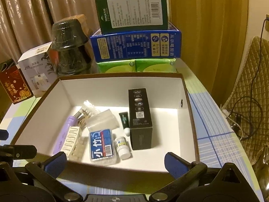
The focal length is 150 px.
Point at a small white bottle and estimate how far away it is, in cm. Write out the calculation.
Pixel: (122, 145)
Edges: (118, 137), (126, 159)
Span in pixels = √((126 − 118)² + (159 − 137)²) = 23 px
Actual span ≈ 5.3 cm
Distance from the camera = focal length × actual span ÷ span in pixels = 150 × 5.3 ÷ 23 = 34.6 cm
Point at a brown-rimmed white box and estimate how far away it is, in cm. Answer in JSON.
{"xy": [186, 131], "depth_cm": 26.7}
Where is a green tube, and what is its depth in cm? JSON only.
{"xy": [124, 119], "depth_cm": 39.3}
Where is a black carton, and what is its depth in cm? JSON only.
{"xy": [139, 119], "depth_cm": 29.5}
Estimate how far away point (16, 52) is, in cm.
121.8
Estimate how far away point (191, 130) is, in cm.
22.7
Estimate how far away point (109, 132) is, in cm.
34.7
